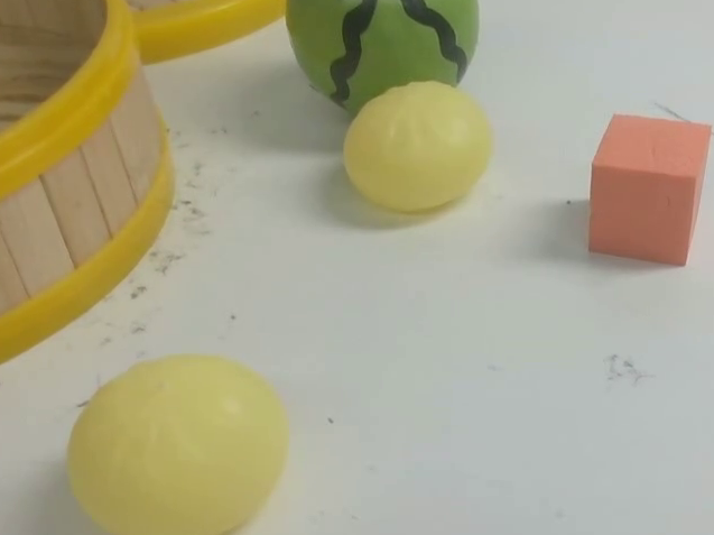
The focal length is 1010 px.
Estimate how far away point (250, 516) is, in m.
0.274
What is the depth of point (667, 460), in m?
0.282
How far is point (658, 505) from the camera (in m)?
0.271
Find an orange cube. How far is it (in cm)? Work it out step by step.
Location: (650, 163)
Edges: (633, 258), (657, 119)
Size in pixels = √((657 − 633)² + (258 − 119)²) = 141 px
True size ≈ 4.6 cm
Distance from the camera = focal length × true size ÷ size in pixels = 1010 × 4.6 ÷ 141 = 33.0 cm
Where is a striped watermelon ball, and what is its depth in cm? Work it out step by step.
Location: (381, 11)
Edges: (287, 26), (478, 26)
Size in pixels = 478 − 287 = 191 px
True size ≈ 7.2 cm
Distance from the camera = focal length × true size ÷ size in pixels = 1010 × 7.2 ÷ 191 = 38.1 cm
